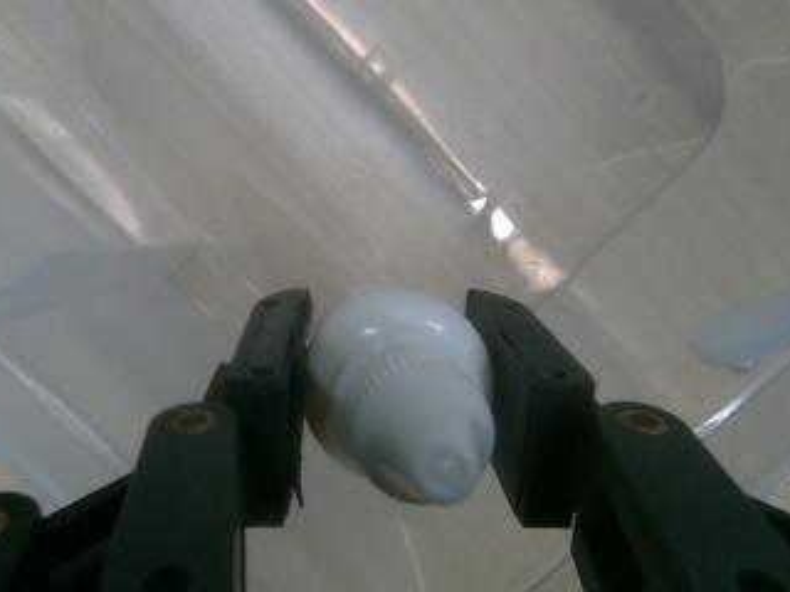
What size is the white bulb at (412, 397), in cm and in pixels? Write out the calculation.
True size ≈ 2.8 cm
Edge pixels: (314, 397), (490, 397)
Size in pixels = 490 − 314 = 176 px
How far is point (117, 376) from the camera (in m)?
0.18
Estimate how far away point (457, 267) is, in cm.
17.6
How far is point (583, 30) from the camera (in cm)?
16.4
